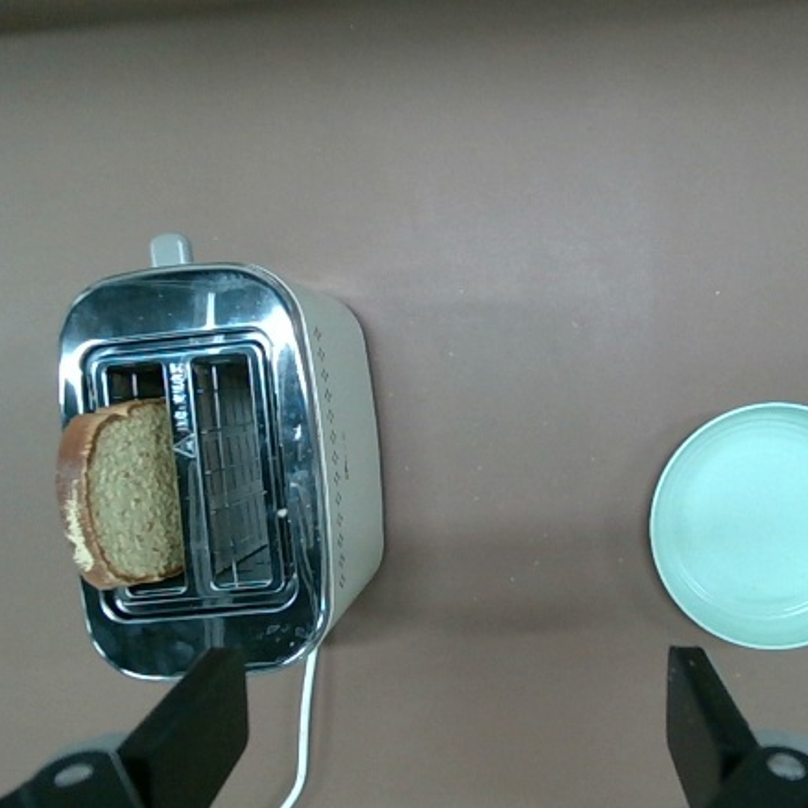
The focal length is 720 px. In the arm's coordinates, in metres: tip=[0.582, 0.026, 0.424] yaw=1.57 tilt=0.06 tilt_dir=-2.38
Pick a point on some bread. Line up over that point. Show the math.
Bread: at (115, 476)
Spot straight below the gripper: (516, 444)
Error right in the picture: about -0.218 m
Error up in the picture: about 0.010 m, ignoring height (the point only appears below the landing spot because of the viewpoint)
Picture right, in the arm's axes = (cos(yaw), sin(yaw)) = (cos(1.57), sin(1.57)) = (0.001, 1.000)
Picture up, in the arm's axes = (-sin(yaw), cos(yaw)) = (-1.000, 0.001)
Move = error right * picture right + error up * picture up = -0.218 * (0.001, 1.000) + 0.010 * (-1.000, 0.001) = (-0.010, -0.218) m
New position = tip + move = (0.582, 0.026) + (-0.010, -0.218) = (0.572, -0.192) m
Length of the move = sqrt((-0.010)^2 + (-0.218)^2) = 0.218 m
Lined up to begin with (within 0.02 m)? 0.218 >= 0.02, so no
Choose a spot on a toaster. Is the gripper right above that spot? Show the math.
Toaster: at (253, 360)
Spot straight below the gripper: (516, 444)
Error right in the picture: about -0.147 m
Error up in the picture: about 0.073 m
Picture right, in the arm's axes = (cos(yaw), sin(yaw)) = (cos(1.57), sin(1.57)) = (0.001, 1.000)
Picture up, in the arm's axes = (-sin(yaw), cos(yaw)) = (-1.000, 0.001)
Move = error right * picture right + error up * picture up = -0.147 * (0.001, 1.000) + 0.073 * (-1.000, 0.001) = (-0.073, -0.147) m
New position = tip + move = (0.582, 0.026) + (-0.073, -0.147) = (0.509, -0.121) m
Length of the move = sqrt((-0.073)^2 + (-0.147)^2) = 0.164 m
Lined up (within 0.02 m)? 0.164 >= 0.02, so no
